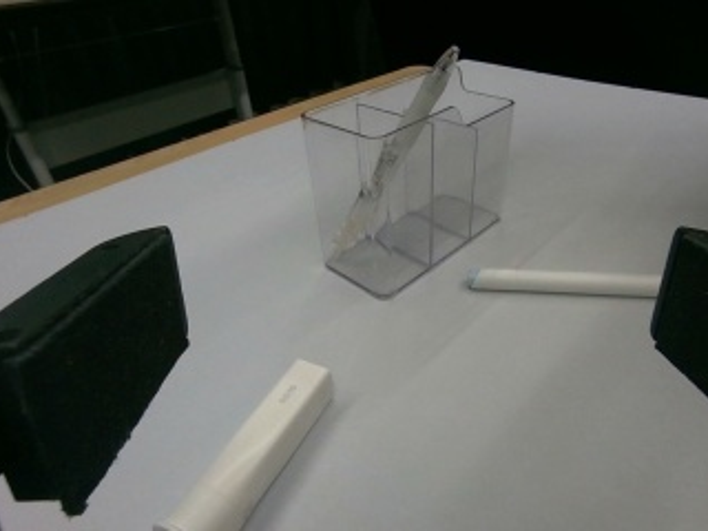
Estimate the distance that separates pixel column 25, row 215 and pixel column 279, row 169. In cm, please. No need to be exact.
21 centimetres
What is the depth value of pixel column 25, row 215, in cm? No need to be exact.
41 centimetres
Depth-wise, which is further back, pixel column 689, row 297 or pixel column 47, row 171?
pixel column 47, row 171
Determine whether pixel column 279, row 169 is positioned at a distance of less than 24 centimetres from the camera.
no
